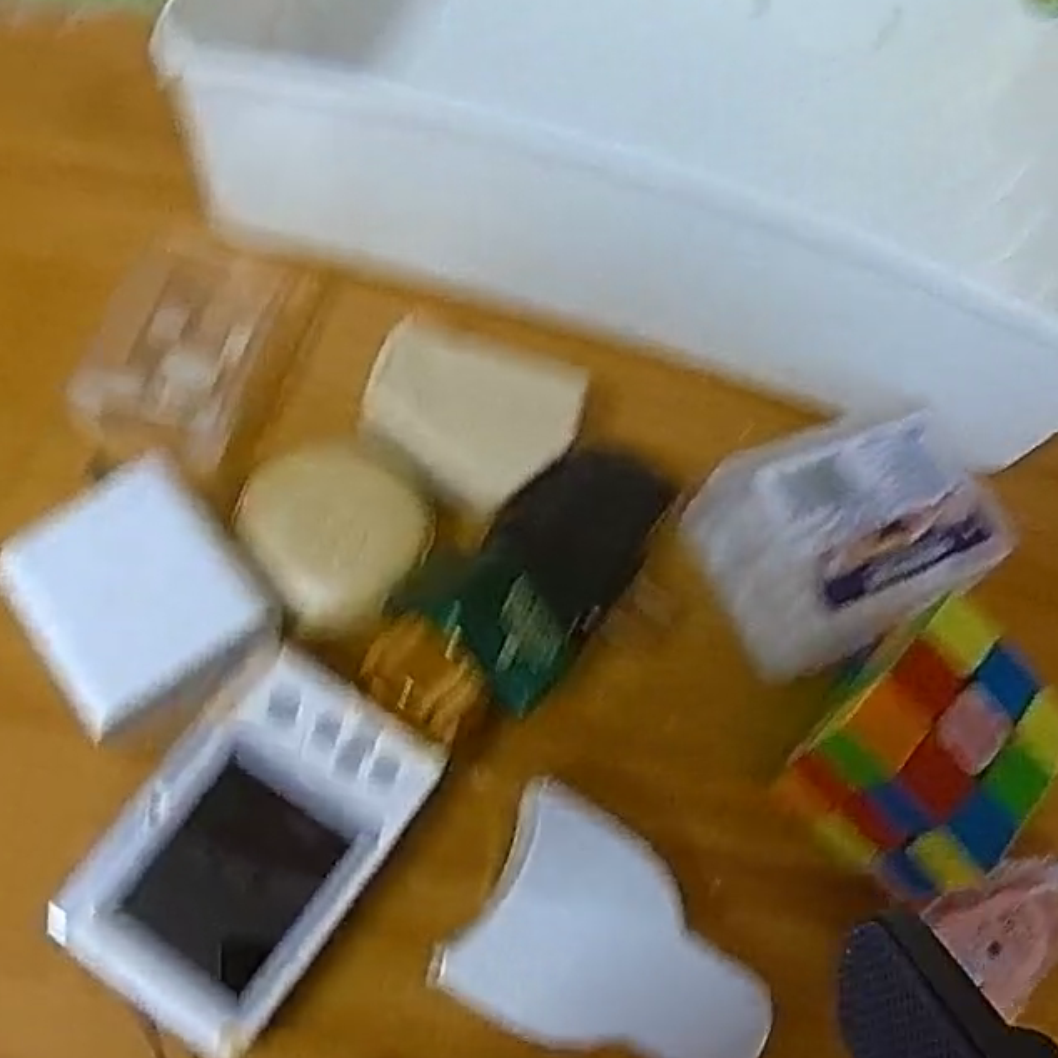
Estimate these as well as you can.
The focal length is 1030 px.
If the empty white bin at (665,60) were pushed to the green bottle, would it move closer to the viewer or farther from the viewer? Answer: Closer
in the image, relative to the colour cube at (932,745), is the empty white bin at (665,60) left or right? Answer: Left
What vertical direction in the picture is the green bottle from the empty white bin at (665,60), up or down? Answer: Down
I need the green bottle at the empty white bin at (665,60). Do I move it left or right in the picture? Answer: Right
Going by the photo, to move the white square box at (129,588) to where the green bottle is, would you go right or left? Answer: Right
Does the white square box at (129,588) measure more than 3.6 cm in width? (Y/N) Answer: Y
